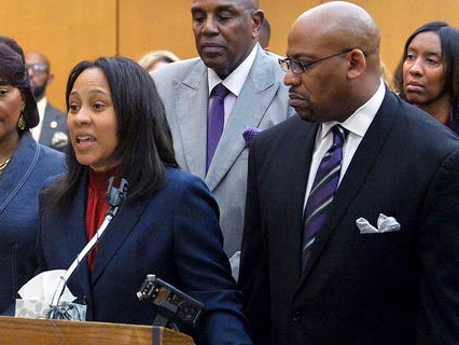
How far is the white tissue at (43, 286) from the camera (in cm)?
566.8
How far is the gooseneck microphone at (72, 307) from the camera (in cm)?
577.0
